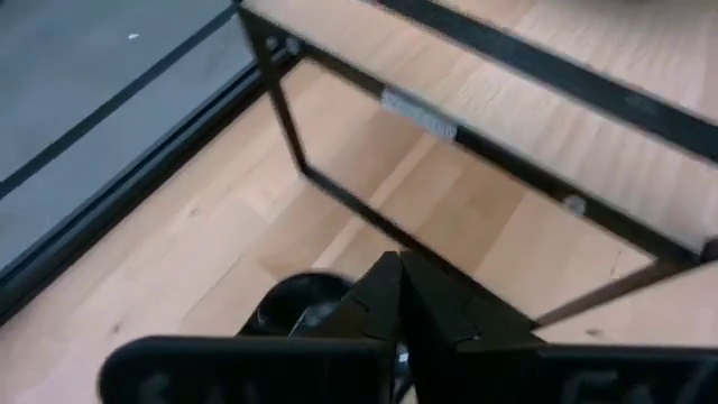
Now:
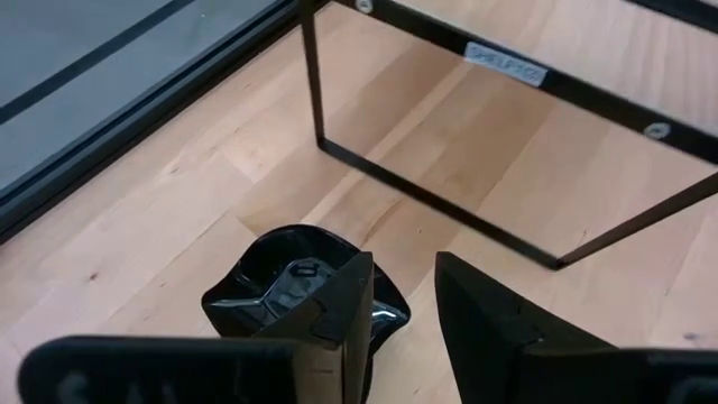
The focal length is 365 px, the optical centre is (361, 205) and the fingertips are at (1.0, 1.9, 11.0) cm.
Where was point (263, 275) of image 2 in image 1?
[283, 318]
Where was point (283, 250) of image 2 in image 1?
[298, 299]
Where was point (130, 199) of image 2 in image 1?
[152, 244]
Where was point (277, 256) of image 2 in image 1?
[294, 304]
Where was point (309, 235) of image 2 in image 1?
[321, 284]
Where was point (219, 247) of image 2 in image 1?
[240, 290]
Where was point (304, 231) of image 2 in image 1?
[316, 280]
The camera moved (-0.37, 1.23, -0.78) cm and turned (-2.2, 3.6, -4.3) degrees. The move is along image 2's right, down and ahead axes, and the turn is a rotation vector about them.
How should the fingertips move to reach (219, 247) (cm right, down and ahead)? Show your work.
Match in image 1: (240, 290)
Lens distortion: small
With the camera's turn undone = (240, 290) rotated by (2.2, -3.6, 4.3) degrees = (209, 267)
Disparity in y = 267 − 247 = 20 px
Pixels from centre = 267 − 205 = 62 px
Depth = (focal length × move down − pixels from centre × move ahead) ÷ disparity = (365 × 1.23 − 62 × (-0.78)) ÷ 20 = (448.95 − (-48.36)) ÷ 20 = 497.31 ÷ 20 = 24.9 cm
Right of the camera = (x − centre x) × depth ÷ focal length = (219 − 361) × 24.9 ÷ 365 = -9.7 cm
Down from the camera = (y − centre y) × depth ÷ focal length = (247 − 205) × 24.9 ÷ 365 = 2.9 cm
Offset = (right, down, depth) − fingertips = (-9.7, 2.9, 24.9) − (1.0, 1.9, 11.0) = (-10.7, 1.0, 13.9) cm
Between the fingers? no
